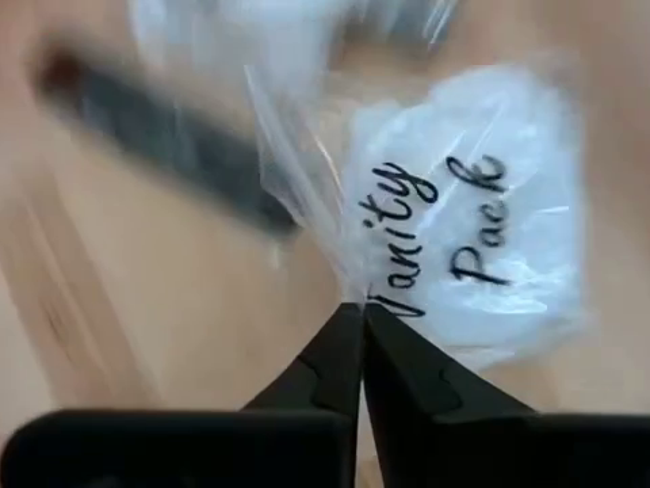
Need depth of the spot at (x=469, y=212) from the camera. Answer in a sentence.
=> The scene depth at the spot at (x=469, y=212) is 6 inches.
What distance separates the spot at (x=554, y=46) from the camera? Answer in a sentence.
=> From where the picture was taken, the spot at (x=554, y=46) is about 6 inches away.
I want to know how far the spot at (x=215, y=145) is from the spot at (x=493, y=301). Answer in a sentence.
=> The distance of the spot at (x=215, y=145) from the spot at (x=493, y=301) is about 5 inches.
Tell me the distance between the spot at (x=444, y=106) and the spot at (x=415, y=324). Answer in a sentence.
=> Measured in 3D, the distance from the spot at (x=444, y=106) to the spot at (x=415, y=324) is 3 inches.
